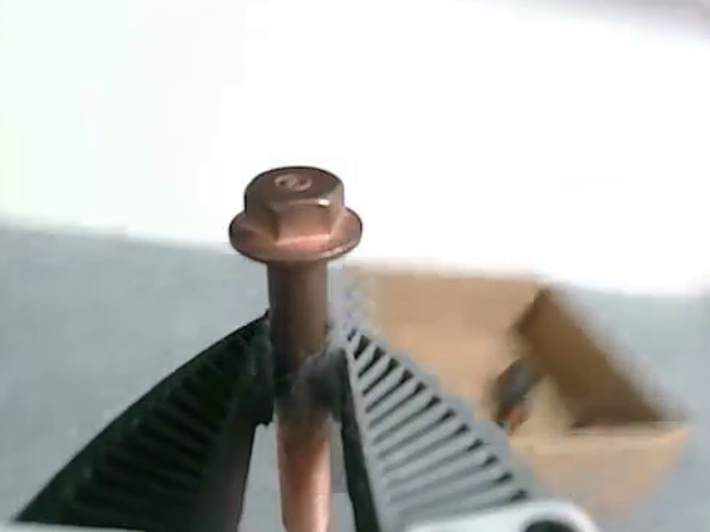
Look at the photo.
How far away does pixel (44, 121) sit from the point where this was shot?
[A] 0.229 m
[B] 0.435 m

B

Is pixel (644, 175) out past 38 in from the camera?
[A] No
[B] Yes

A

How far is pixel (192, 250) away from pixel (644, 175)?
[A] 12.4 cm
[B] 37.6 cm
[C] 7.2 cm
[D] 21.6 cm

B

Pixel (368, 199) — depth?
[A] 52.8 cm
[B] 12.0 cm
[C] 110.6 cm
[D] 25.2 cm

A

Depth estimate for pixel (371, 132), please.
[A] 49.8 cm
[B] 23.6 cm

A

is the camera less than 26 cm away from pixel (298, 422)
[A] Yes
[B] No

A

